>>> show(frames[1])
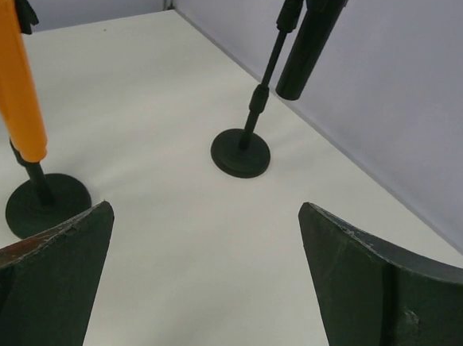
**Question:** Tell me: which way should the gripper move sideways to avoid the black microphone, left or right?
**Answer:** left

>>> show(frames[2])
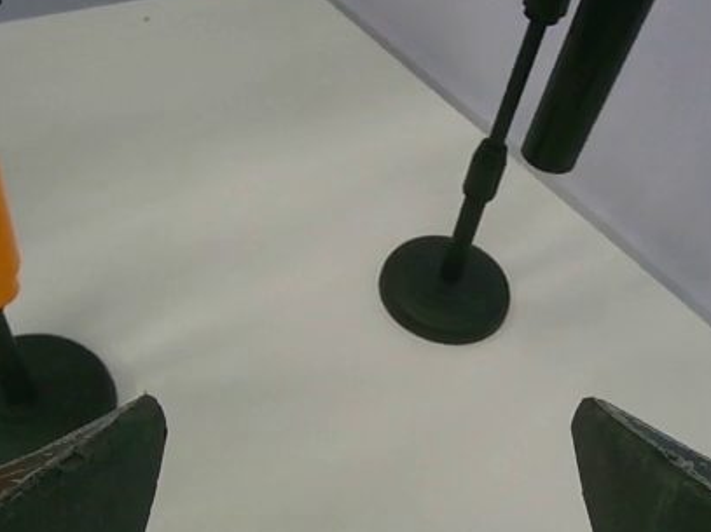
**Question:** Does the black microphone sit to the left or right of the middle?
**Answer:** right

